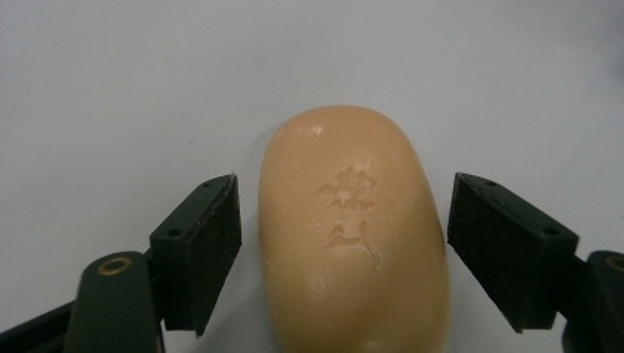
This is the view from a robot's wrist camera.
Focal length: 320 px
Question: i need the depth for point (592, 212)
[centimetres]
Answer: 12.4 cm

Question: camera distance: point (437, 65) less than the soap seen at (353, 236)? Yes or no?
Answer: No

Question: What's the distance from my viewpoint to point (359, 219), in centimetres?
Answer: 9.5 cm

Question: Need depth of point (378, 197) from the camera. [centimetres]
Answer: 9.9 cm

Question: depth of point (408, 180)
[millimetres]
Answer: 103 mm

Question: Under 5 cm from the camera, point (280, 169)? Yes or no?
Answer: No

